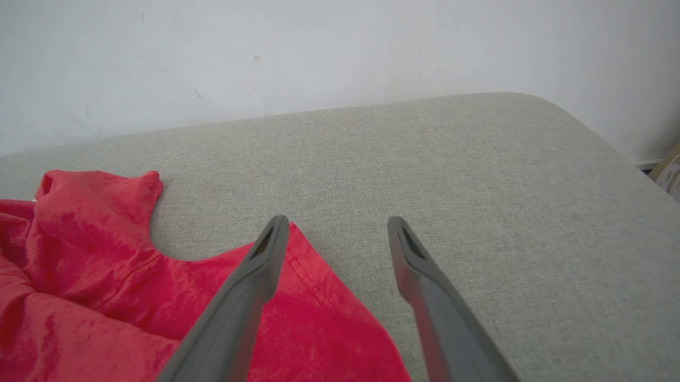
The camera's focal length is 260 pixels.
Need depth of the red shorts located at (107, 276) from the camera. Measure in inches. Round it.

7

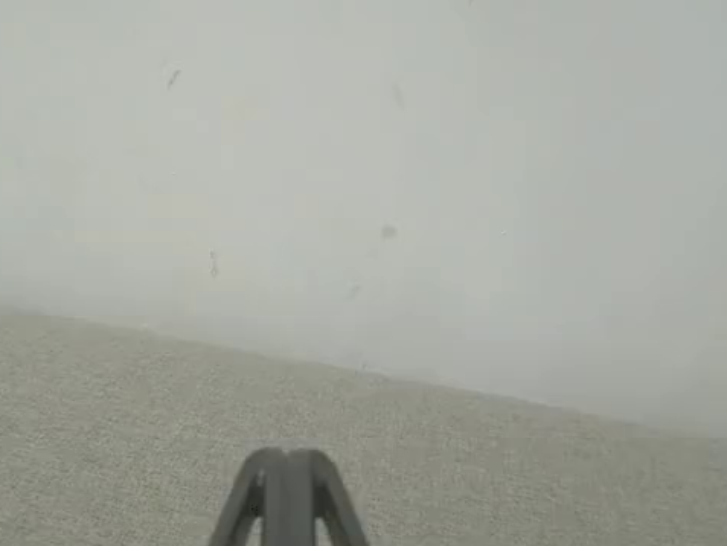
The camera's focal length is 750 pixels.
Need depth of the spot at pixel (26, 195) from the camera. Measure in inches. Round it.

22

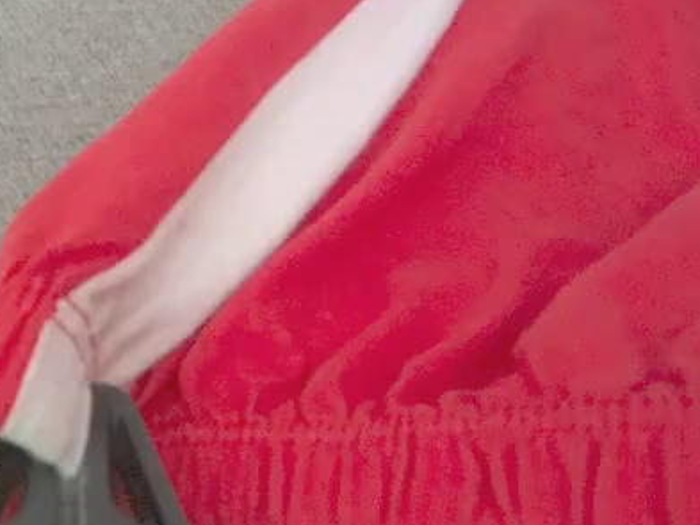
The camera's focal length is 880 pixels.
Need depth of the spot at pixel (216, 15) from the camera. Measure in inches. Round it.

8

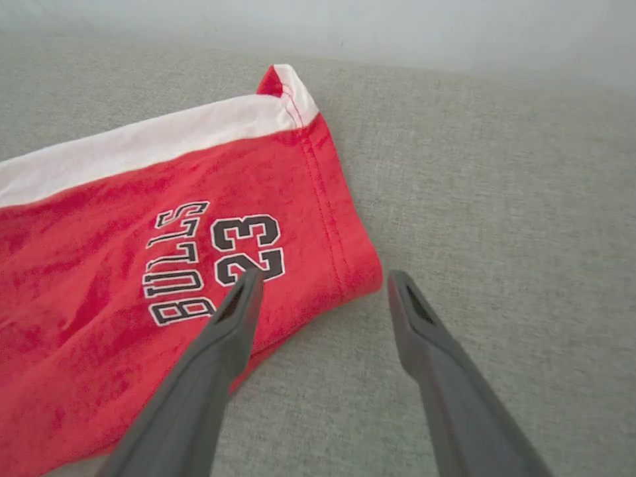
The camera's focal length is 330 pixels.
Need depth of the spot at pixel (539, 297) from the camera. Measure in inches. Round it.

6

